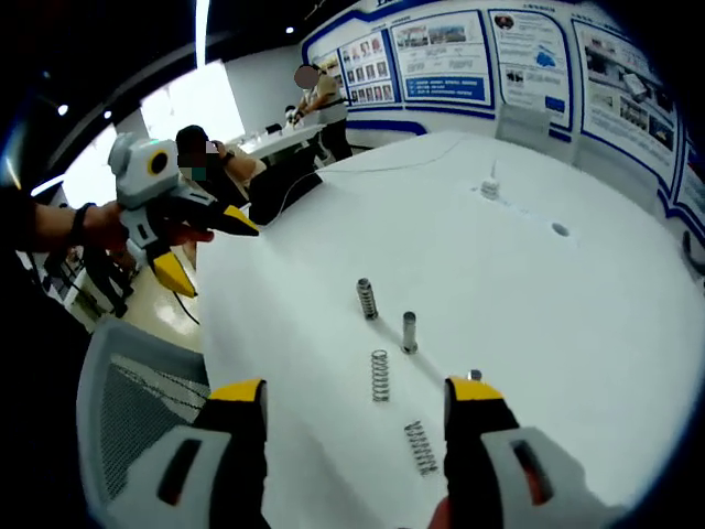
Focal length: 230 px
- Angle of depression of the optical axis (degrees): 41 degrees
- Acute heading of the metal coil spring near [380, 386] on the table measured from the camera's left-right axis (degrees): 87 degrees
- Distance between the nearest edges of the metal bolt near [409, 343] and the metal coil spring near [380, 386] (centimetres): 1.7 cm
